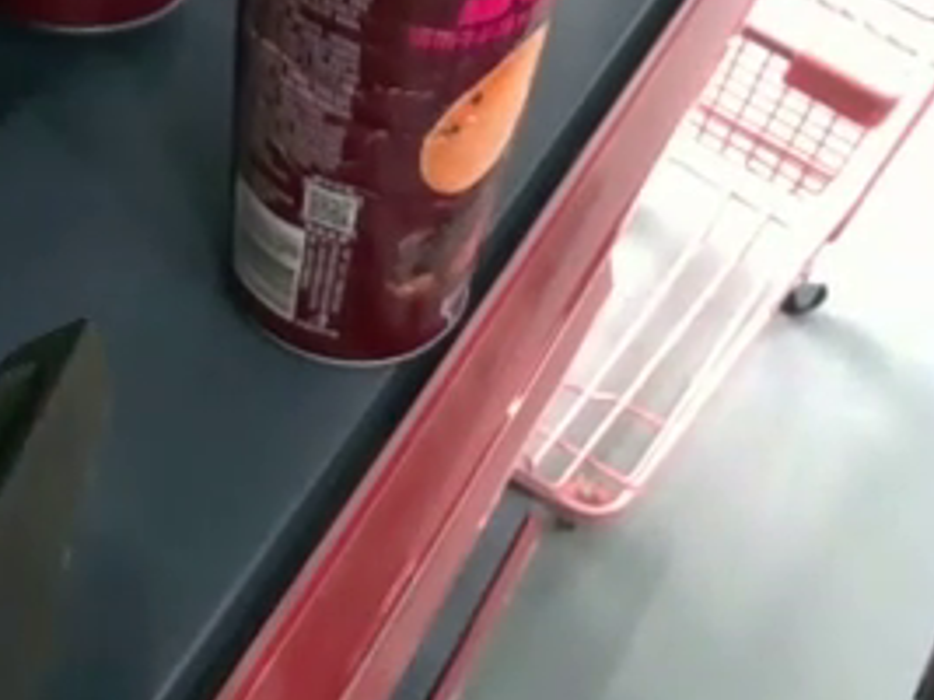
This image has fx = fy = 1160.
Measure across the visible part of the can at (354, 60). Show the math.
Physical size ~ 6.4 cm
Edge pixels: (239, 56), (536, 68)
Size in the image = sqrt((536 - 239)**2 + (68 - 56)**2) = 297 px
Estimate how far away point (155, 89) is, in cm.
33.8
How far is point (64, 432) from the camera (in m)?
0.114
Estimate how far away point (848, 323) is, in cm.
166.6
